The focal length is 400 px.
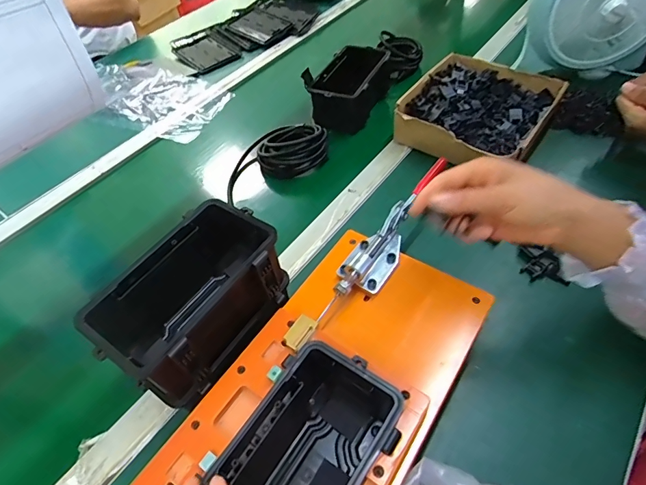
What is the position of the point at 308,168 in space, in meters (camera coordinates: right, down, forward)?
(-0.023, -0.122, 0.665)

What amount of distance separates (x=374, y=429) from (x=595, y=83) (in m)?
0.787

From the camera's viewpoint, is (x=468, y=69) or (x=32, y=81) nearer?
(x=32, y=81)

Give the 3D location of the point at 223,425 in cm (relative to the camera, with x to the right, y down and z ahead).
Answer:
(-8.2, 15.0, 32.8)

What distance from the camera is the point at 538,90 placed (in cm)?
67.9

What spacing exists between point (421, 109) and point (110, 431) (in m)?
0.606

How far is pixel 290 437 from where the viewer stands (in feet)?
1.248

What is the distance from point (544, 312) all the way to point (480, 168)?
230 mm

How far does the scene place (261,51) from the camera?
97.2cm

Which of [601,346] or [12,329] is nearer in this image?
[601,346]

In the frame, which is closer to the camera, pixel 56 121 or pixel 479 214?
pixel 56 121

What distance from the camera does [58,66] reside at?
0.247 m

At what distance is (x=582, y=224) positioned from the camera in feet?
1.108

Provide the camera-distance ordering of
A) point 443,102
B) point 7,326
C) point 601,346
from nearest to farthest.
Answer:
point 601,346, point 443,102, point 7,326

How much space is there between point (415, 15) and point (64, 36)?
5.507 ft

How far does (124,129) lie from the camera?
800mm

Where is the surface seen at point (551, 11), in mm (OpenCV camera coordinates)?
(366, -368, 639)

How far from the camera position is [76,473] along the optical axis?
1.343 ft

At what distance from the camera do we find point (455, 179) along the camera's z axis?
0.359 m

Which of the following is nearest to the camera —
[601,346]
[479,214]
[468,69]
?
[479,214]

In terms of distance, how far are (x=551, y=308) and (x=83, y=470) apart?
1.785 ft

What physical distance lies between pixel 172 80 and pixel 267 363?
74.0cm

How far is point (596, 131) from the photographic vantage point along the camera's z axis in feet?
2.214
